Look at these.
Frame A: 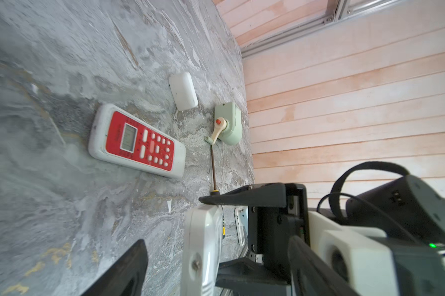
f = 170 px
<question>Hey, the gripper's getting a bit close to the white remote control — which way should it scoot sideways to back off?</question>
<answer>right</answer>
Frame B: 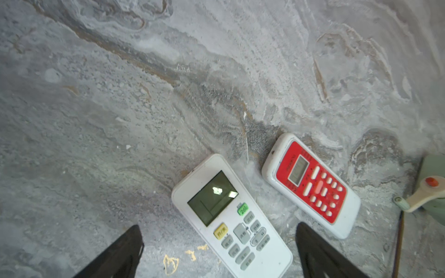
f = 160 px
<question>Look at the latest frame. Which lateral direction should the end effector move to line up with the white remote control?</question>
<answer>right</answer>
